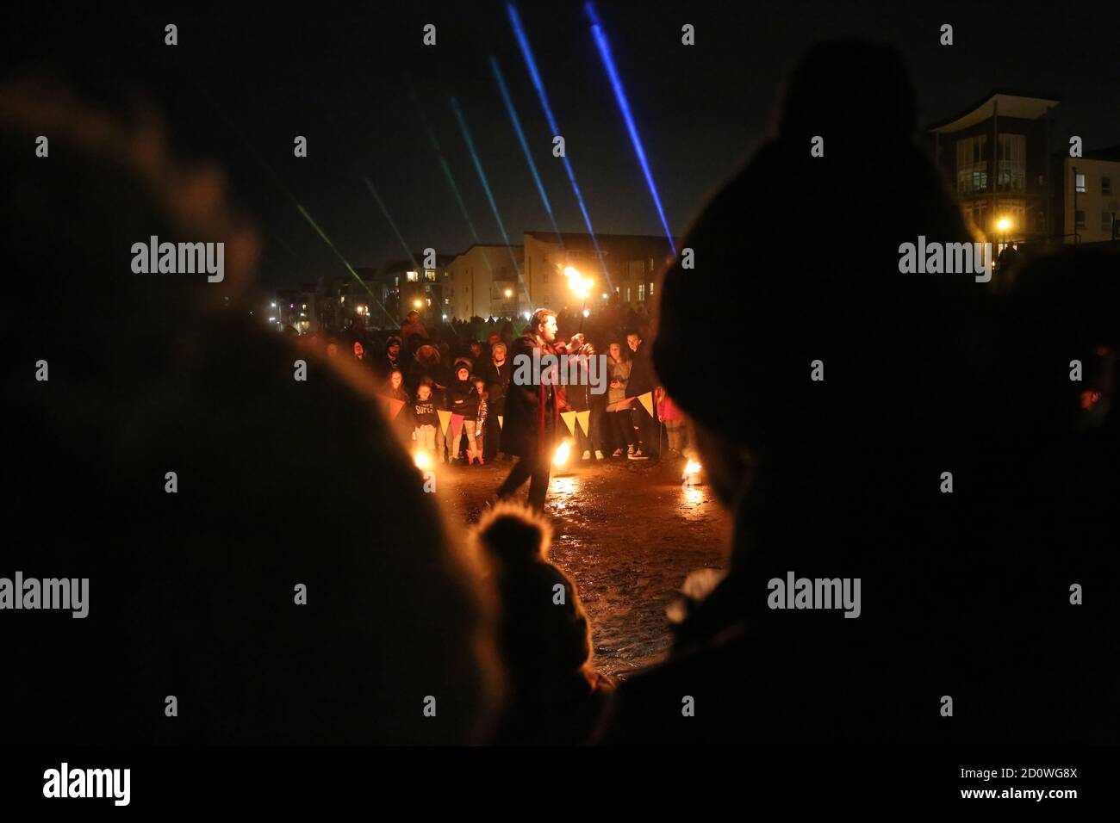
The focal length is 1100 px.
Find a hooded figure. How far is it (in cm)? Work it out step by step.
Position in the image: (538, 635)
Endpoints: (510, 503), (563, 743)
Size in pixels = √((563 − 510)² + (743 − 503)²) = 246 px
True size ≈ 77.7 cm
Depth = focal length × true size ÷ size in pixels = 1100 × 77.7 ÷ 246 = 347.4 cm
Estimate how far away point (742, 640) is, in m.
2.894
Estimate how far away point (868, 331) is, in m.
2.934
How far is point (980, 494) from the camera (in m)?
2.935
